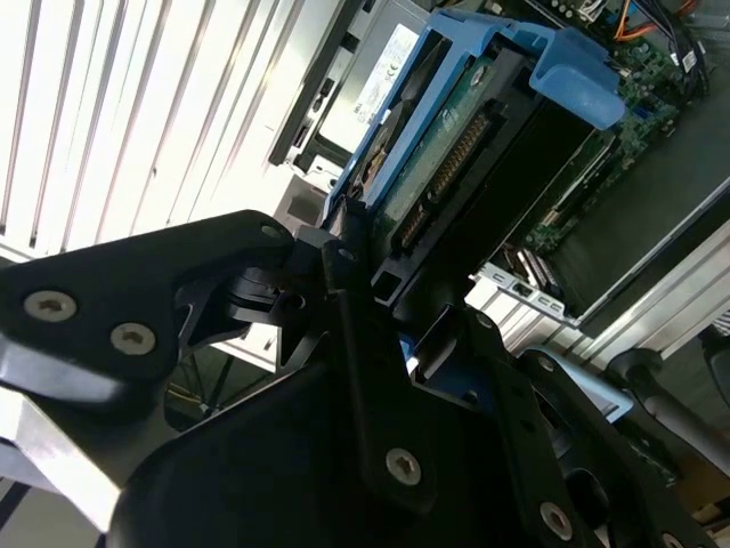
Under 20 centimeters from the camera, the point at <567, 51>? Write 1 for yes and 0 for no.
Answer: 1
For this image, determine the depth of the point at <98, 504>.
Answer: Its depth is about 6.0 centimeters.
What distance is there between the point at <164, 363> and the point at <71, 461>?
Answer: About 1.7 centimeters apart.
